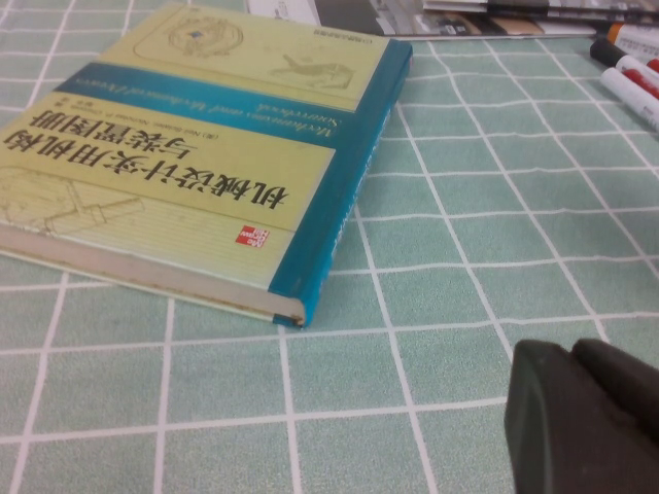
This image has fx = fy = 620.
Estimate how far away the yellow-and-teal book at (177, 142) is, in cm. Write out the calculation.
Physical size: about 19.2 cm
Opposite edges: (31, 107), (358, 186)
Apparent size = sqrt((358 - 31)^2 + (186 - 107)^2) = 336 px
Distance = focal length * physical size / apparent size = 620 * 19.2 / 336 = 35.4 cm
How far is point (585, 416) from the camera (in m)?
0.084
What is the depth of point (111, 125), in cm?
34.8
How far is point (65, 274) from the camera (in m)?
0.296
